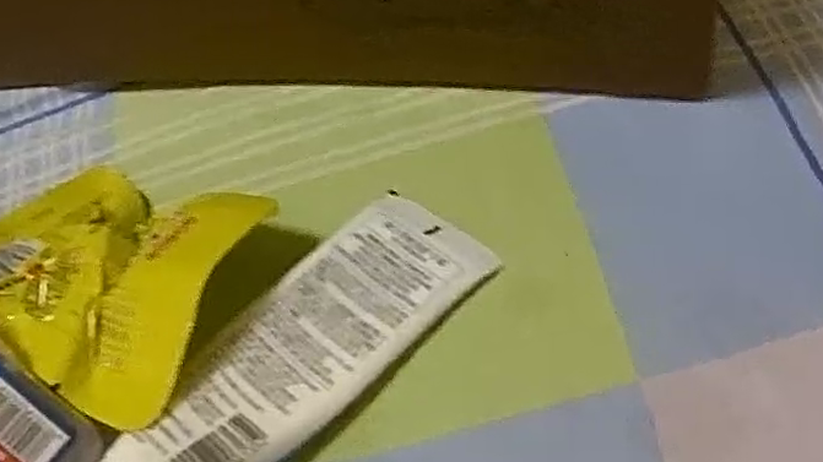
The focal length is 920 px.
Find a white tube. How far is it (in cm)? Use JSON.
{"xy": [299, 392], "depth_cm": 24.6}
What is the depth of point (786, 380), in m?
0.22
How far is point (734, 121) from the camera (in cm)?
25.5
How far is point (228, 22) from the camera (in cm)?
29.1
